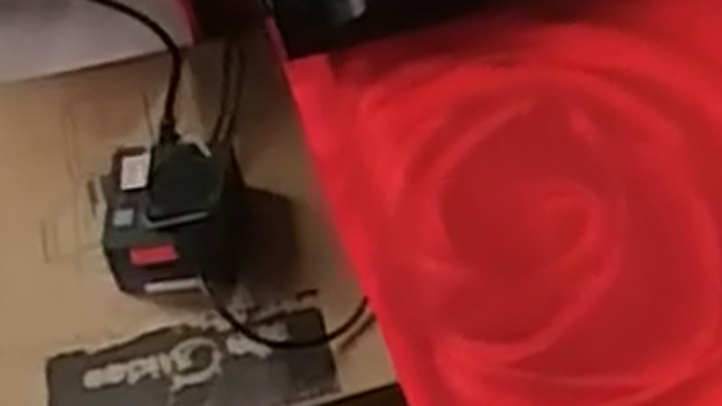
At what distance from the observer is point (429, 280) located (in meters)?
0.427

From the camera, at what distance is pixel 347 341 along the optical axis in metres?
0.801

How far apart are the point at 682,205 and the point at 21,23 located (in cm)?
101.1

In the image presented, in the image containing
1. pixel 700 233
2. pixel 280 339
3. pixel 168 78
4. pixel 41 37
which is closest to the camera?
pixel 700 233

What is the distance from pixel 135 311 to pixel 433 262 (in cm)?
42.4

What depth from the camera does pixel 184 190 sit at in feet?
2.715

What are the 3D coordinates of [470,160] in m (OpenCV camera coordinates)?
(0.037, -0.014, 0.455)

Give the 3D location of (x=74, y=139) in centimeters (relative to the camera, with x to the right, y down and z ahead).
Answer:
(-18.7, -4.3, 92.7)

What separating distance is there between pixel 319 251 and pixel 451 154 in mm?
378

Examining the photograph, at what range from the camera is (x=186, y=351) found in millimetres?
807

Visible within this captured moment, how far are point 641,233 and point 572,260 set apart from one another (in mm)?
24

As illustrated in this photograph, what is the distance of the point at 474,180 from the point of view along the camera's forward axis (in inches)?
17.68

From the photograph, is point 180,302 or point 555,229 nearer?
point 555,229

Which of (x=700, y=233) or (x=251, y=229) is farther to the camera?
(x=251, y=229)

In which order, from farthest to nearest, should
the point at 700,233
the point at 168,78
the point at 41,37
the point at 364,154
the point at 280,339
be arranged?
the point at 41,37
the point at 168,78
the point at 280,339
the point at 364,154
the point at 700,233

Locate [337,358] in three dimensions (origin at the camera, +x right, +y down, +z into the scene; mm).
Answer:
(-12, 88, 790)

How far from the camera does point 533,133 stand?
456 mm

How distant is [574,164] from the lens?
44.2 centimetres

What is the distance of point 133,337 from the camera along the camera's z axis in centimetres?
81.4

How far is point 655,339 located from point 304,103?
11.22 inches

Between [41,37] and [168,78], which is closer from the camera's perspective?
[168,78]

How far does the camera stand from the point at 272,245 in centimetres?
83.2

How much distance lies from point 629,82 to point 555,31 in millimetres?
42
